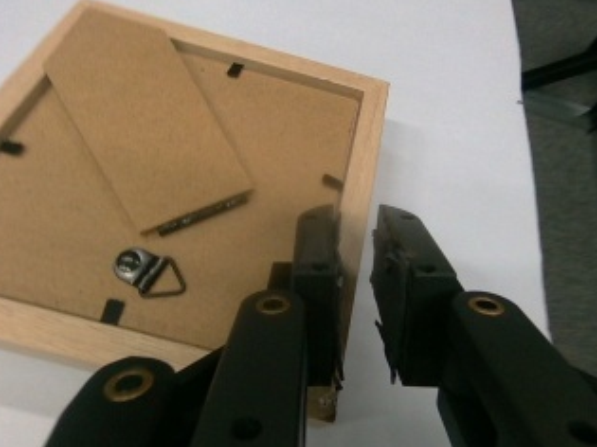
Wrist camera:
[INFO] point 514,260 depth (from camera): 16.3 centimetres
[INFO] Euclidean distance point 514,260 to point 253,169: 11.2 centimetres
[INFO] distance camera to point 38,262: 11.6 centimetres
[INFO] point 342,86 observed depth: 15.8 centimetres
